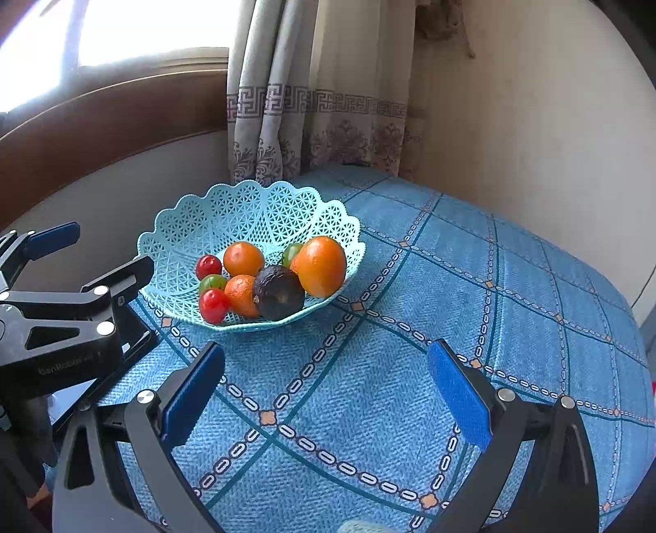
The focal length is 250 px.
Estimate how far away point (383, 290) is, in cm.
25.2
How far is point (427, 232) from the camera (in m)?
0.34
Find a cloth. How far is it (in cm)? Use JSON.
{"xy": [513, 287], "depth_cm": 26.9}
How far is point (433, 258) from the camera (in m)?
0.30
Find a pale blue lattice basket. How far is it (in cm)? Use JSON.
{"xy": [205, 217], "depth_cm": 27.3}
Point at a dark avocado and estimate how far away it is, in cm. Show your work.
Location: (278, 291)
Opposite edges: (254, 302), (299, 281)
Apparent span = √((299 - 254)² + (302 - 281)²) = 50 px
Actual span ≈ 3.6 cm
Depth = focal length · actual span / apparent span = 250 · 3.6 / 50 = 18.0 cm
